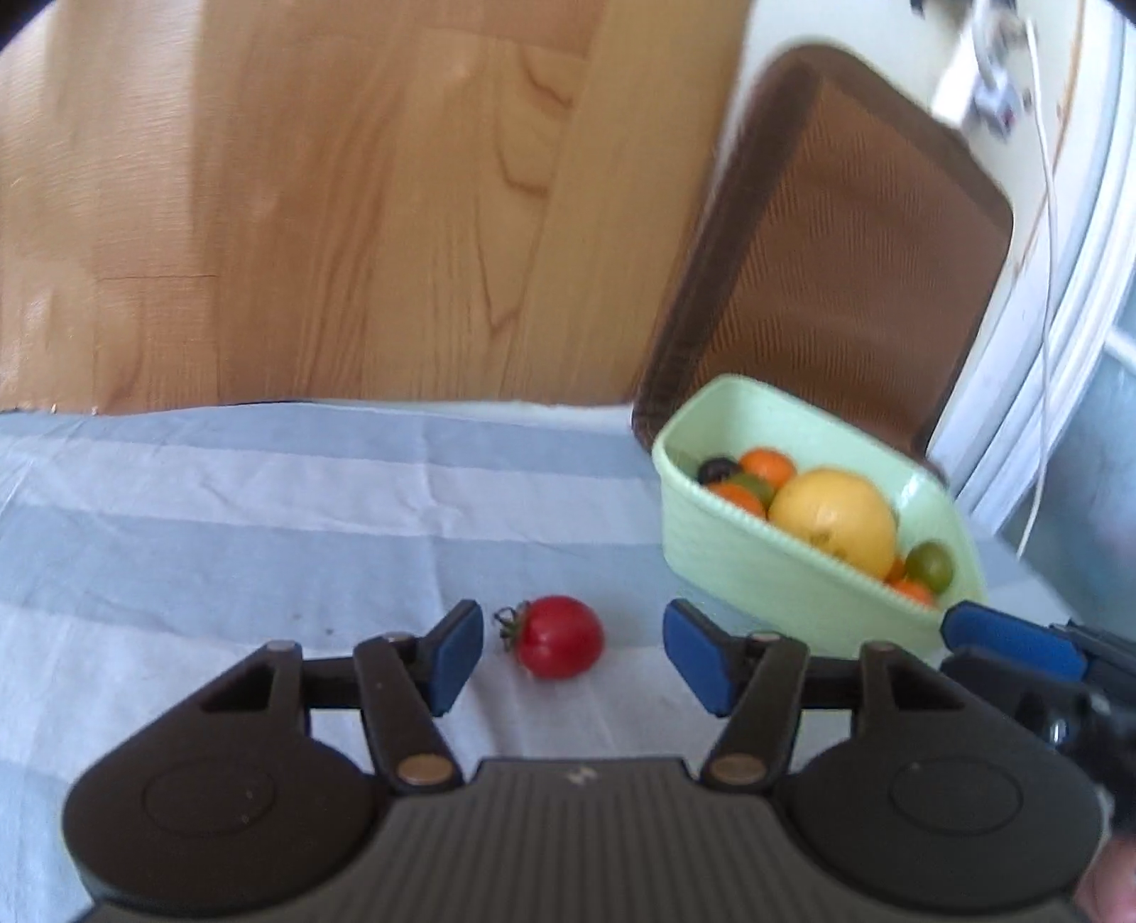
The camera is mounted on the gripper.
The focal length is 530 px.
If you ran np.fliplr on the photo, which side would the yellow lemon appear on, left or right?
a: left b: right
-> a
In a left-right mirrored copy of this photo, which side shows the pale green basket @ (739,561), left or right?
a: left b: right
-> a
Should a gripper that must stay clear of the red cherry tomato @ (559,637) avoid moving right from the yellow lemon, as seen by the camera?
a: no b: yes
-> a
From the viewpoint of someone looking back toward the camera, is the pale green basket @ (739,561) on their left or right?
a: right b: left
-> b
